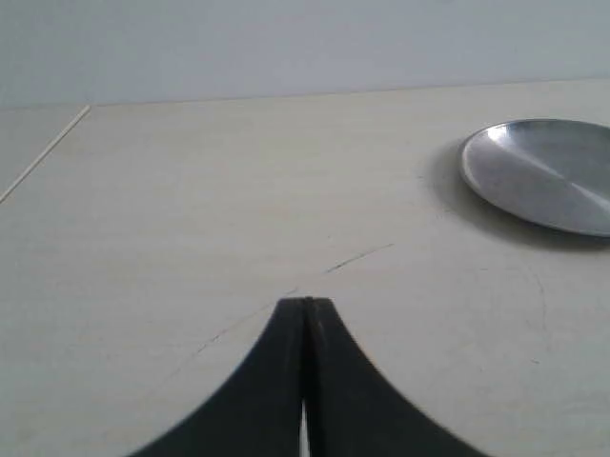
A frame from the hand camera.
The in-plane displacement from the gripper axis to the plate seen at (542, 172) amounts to 9.2 inches to the right and 2.3 inches down.
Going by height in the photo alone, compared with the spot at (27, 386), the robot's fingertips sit higher.
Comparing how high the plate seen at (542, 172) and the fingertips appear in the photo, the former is higher.
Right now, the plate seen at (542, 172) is 16.5 inches from the gripper tips.
